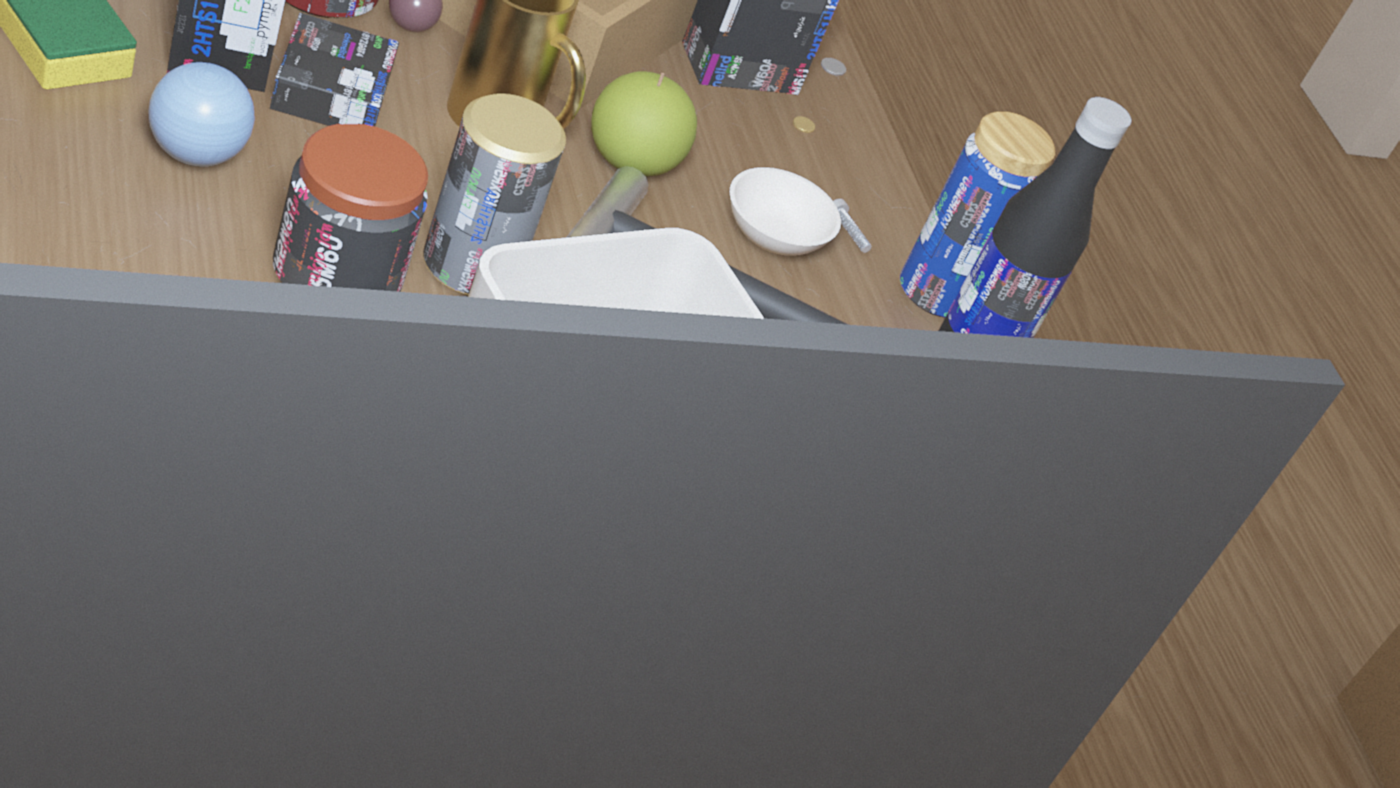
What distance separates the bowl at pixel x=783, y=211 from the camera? about 150 centimetres
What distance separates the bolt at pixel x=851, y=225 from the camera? about 150 centimetres
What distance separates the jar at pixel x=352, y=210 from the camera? about 122 centimetres
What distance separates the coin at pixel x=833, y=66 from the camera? about 167 centimetres
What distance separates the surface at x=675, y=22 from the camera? about 159 centimetres
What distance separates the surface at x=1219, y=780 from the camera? about 254 centimetres
